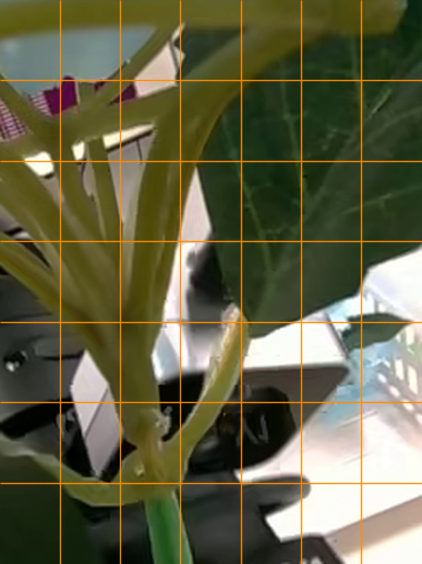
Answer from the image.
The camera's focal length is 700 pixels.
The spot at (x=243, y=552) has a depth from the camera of 16 cm.
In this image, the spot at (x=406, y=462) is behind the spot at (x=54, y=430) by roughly 36 cm.
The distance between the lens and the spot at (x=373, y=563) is 47 cm.
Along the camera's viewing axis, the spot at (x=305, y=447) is 59 cm out.
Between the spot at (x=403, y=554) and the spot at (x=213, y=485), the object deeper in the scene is the spot at (x=403, y=554).
